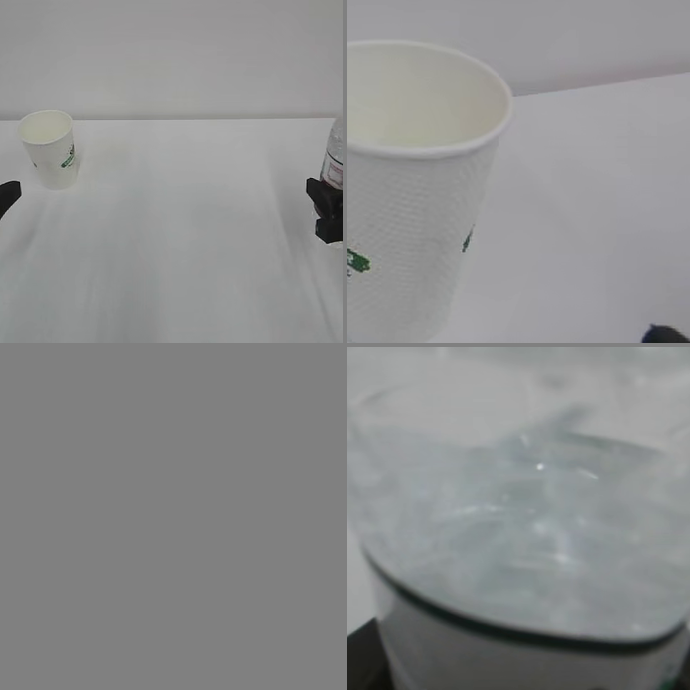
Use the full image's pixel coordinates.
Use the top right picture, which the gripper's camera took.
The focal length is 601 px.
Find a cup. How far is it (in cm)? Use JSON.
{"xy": [387, 197], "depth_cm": 20.3}
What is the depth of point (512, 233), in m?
0.340
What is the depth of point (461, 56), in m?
0.247
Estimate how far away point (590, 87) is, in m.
0.490
